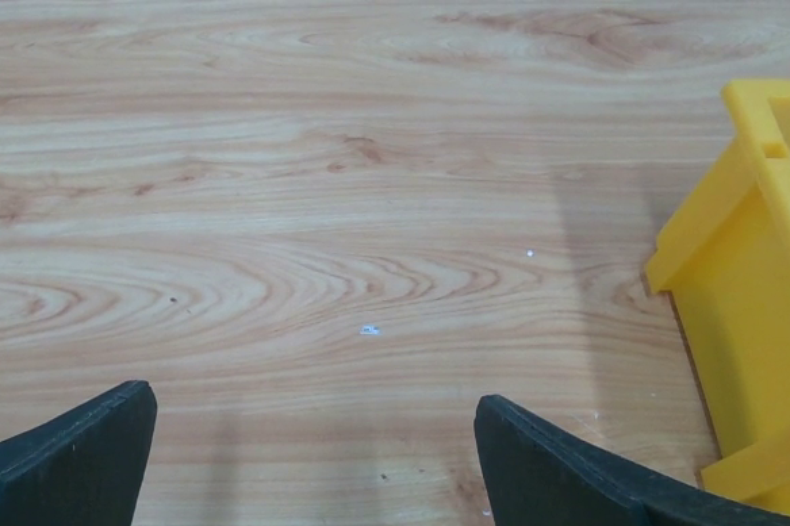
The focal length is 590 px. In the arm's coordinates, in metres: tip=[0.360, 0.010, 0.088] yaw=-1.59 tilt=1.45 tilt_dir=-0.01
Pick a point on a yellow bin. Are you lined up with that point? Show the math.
Yellow bin: pixel (763, 273)
Spot straight below the gripper: (320, 492)
Gap right in the image ≈ 0.145 m
Gap up in the image ≈ 0.054 m
Image right, in the arm's axes = (cos(yaw), sin(yaw)) = (cos(-1.59), sin(-1.59)) = (-0.019, -1.000)
Image up, in the arm's axes = (-sin(yaw), cos(yaw)) = (1.000, -0.019)
Move = gap right × image right + gap up × image up = 0.145 × (-0.019, -1.000) + 0.054 × (1.000, -0.019) = (0.051, -0.146) m
Target = tip + move = (0.360, 0.010) + (0.051, -0.146) = (0.411, -0.136) m
Length of the move = √(0.051² + (-0.146)²) = 0.155 m
Lined up (within 0.02 m)? 0.155 ≥ 0.02, so no
